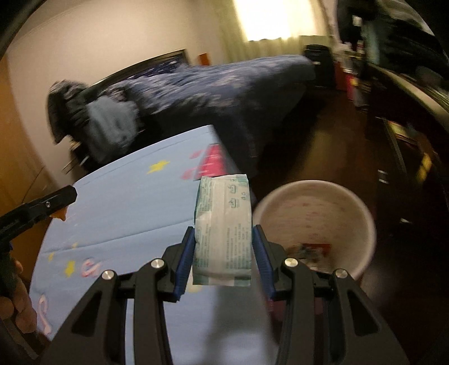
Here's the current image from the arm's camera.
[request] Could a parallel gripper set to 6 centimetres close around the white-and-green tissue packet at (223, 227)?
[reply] Yep.
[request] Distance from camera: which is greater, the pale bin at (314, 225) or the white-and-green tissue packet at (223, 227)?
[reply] The pale bin lies farther out.
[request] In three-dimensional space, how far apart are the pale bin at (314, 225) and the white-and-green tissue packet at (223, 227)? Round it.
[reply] That's roughly 36 centimetres.
